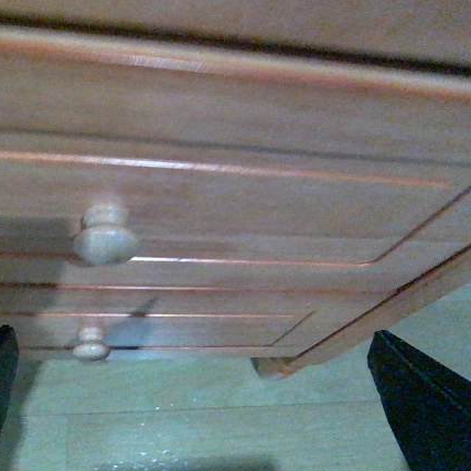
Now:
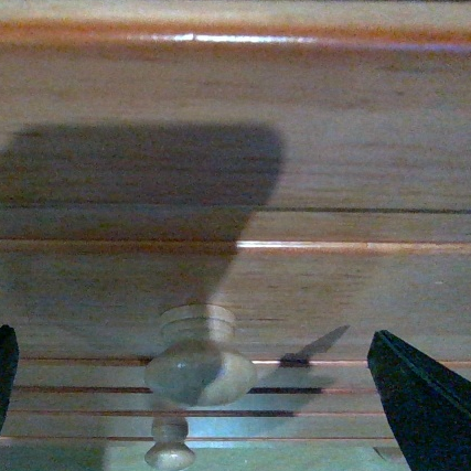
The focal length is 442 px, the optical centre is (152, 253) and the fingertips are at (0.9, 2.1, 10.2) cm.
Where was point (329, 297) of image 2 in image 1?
[183, 200]
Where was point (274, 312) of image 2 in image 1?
[149, 206]
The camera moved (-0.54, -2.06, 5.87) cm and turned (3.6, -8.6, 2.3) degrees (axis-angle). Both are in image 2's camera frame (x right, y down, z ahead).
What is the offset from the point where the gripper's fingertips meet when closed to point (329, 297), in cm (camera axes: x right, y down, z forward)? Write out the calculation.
In image 1: (183, 200)
Lens distortion: small
Corrected for the turn = (183, 200) rotated by (-3.6, 8.6, -2.3) degrees = (249, 225)
Shift in x = 249 - 329 = -80 px
Pixels from centre = 249 - 152 = 97 px
Depth = (focal length * move right - pixels from centre * move ahead) / shift = (442 * (-0.54) - 97 * 5.87) / (-80) = (-238.68 - 569.39) / (-80) = -808.07 / (-80) = 10.1 cm
Right of the camera = (x - centre x) * depth / focal length = (329 - 152) * 10.1 / 442 = 4.0 cm
Down from the camera = (y - centre y) * depth / focal length = (297 - 253) * 10.1 / 442 = 1.0 cm
From the fingertips = (right, down, depth) - fingertips = (4.0, 1.0, 10.1) - (0.9, 2.1, 10.2) = (3.1, -1.1, -0.1) cm
Between the fingers? maybe
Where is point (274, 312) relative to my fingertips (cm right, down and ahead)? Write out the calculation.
In image 1: (149, 206)
Lens distortion: small
Corrected for the turn = (149, 206) rotated by (-3.6, 8.6, -2.3) degrees = (214, 232)
Shift in y = 232 - 312 = -80 px
Pixels from centre = 232 - 253 = -21 px
Depth = (focal length * move down - pixels from centre * move ahead) / shift = (442 * (-2.06) - (-21) * 5.87) / (-80) = (-910.52 - (-123.27)) / (-80) = -787.25 / (-80) = 9.8 cm
Right of the camera = (x - centre x) * depth / focal length = (274 - 152) * 9.8 / 442 = 2.7 cm
Down from the camera = (y - centre y) * depth / focal length = (312 - 253) * 9.8 / 442 = 1.3 cm
From the fingertips = (right, down, depth) - fingertips = (2.7, 1.3, 9.8) - (0.9, 2.1, 10.2) = (1.8, -0.8, -0.4) cm
Between the fingers? yes
